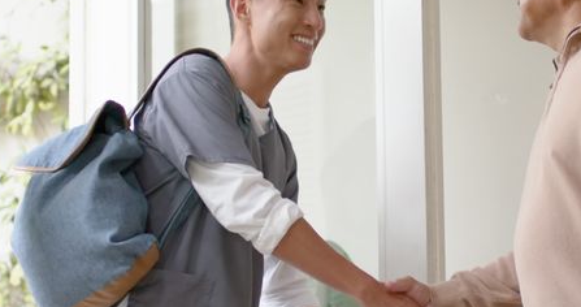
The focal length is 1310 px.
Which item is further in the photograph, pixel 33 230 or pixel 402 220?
pixel 402 220

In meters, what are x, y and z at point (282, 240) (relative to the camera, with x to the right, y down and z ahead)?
(-0.01, 0.13, 1.92)

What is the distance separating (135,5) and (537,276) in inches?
48.9

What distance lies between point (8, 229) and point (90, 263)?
2.73 m

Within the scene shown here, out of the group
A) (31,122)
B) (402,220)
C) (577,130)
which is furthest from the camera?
(31,122)

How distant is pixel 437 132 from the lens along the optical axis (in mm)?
2516

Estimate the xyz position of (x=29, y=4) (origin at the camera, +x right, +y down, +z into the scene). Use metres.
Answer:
(-0.88, -0.50, 4.50)

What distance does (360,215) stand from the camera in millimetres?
2518

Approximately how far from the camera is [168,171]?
1.96 meters

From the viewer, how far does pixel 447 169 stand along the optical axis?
335cm

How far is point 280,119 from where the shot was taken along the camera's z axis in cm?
260

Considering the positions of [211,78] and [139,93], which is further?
[139,93]

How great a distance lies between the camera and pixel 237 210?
1.88 m

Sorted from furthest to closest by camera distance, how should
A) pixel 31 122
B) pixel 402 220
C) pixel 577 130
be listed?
1. pixel 31 122
2. pixel 402 220
3. pixel 577 130

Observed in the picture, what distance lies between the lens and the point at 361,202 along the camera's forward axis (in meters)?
2.52

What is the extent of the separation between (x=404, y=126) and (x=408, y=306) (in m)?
0.44

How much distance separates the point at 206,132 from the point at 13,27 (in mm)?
2727

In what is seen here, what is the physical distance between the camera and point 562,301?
172cm

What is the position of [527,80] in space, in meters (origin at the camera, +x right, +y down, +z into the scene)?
(0.61, -0.19, 3.35)

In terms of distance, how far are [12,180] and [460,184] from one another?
1704 millimetres

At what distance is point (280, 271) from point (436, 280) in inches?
12.2

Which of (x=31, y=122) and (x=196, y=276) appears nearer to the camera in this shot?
(x=196, y=276)

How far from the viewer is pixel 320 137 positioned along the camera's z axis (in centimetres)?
257
